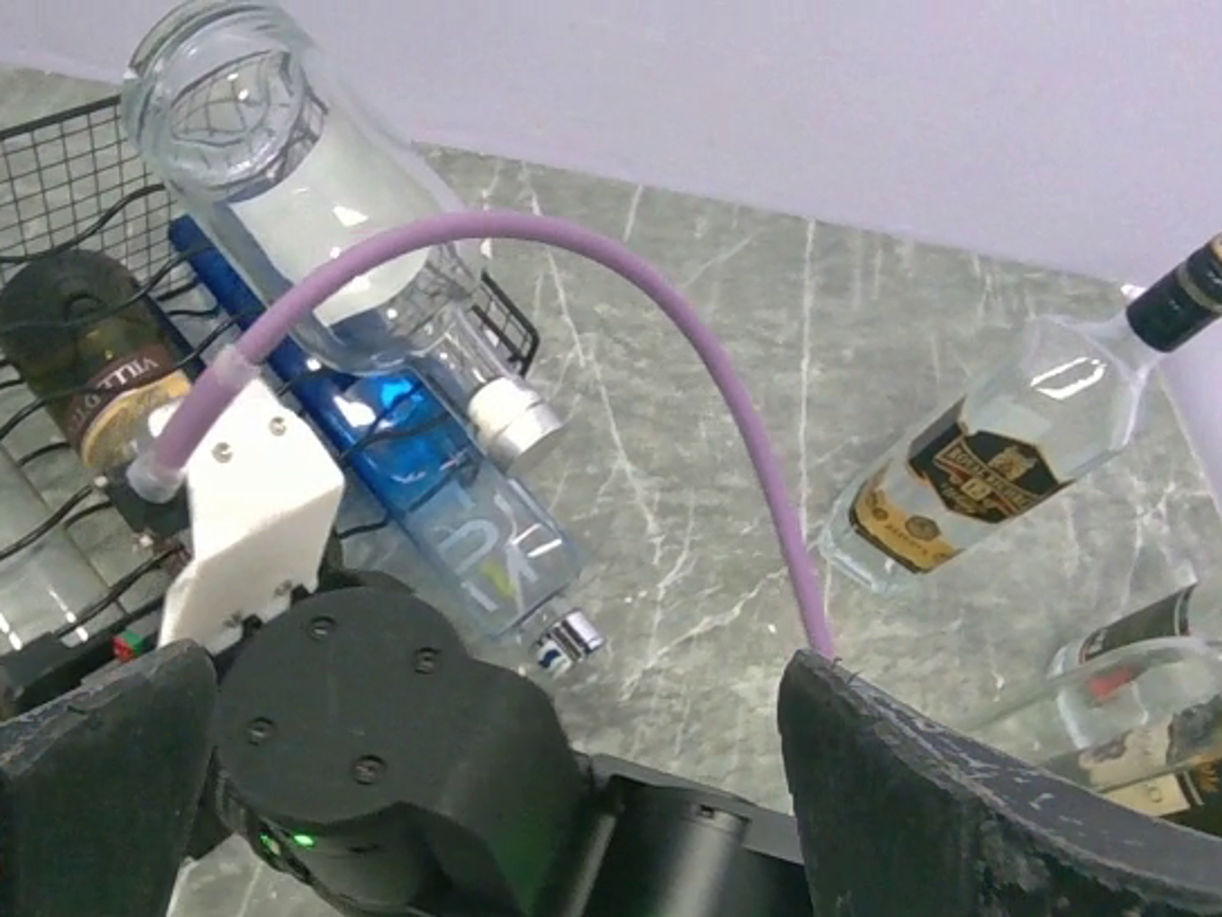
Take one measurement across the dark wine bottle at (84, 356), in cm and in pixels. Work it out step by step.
Actual size ~ 6.9 cm
Opposite edges: (35, 393), (154, 305)
Size in pixels = sqrt((154 - 35)**2 + (393 - 305)**2) = 148 px
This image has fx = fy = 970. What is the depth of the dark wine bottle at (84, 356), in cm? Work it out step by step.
Depth = focal length * actual size / size in pixels = 970 * 6.9 / 148 = 45.2 cm
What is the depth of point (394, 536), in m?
0.535
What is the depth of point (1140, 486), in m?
0.756
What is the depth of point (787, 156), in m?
0.724
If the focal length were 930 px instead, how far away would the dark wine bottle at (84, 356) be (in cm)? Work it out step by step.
Depth = focal length * actual size / size in pixels = 930 * 6.9 / 148 = 43.4 cm
